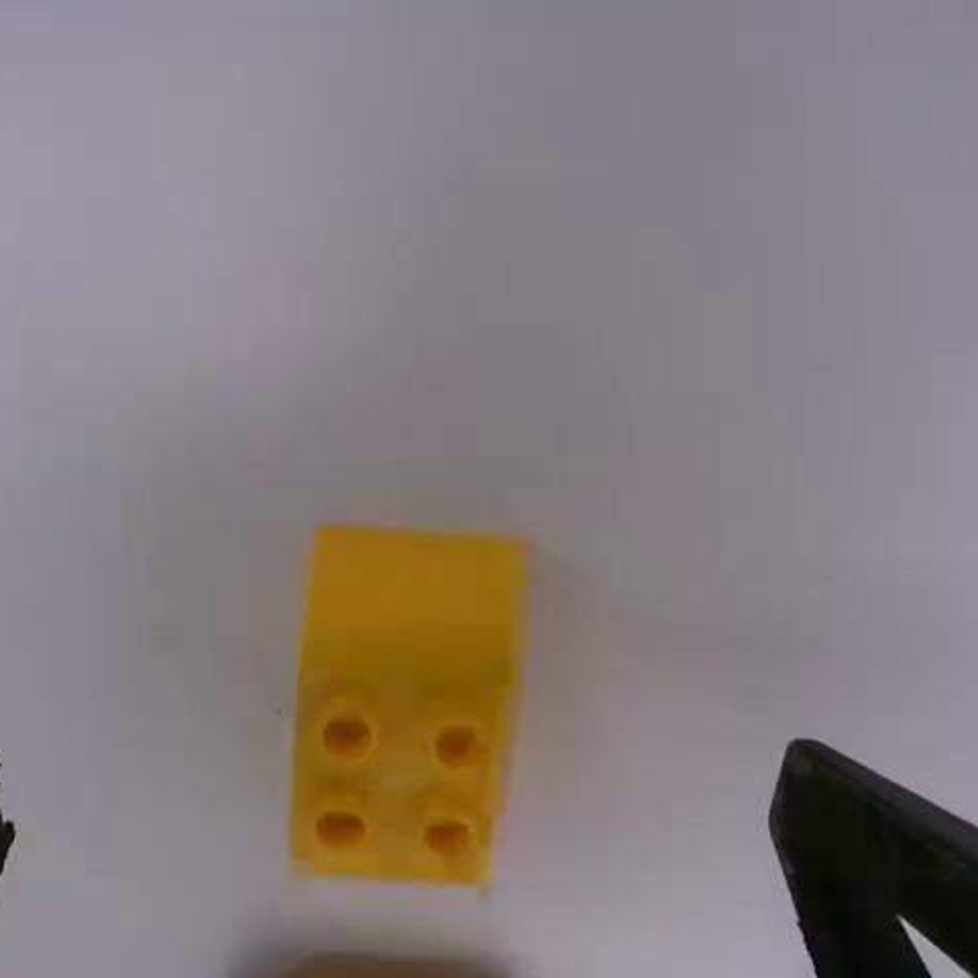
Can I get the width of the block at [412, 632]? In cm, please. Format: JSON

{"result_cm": 3}

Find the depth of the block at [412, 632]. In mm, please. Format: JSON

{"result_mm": 108}

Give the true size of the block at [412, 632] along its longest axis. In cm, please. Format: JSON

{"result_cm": 5}

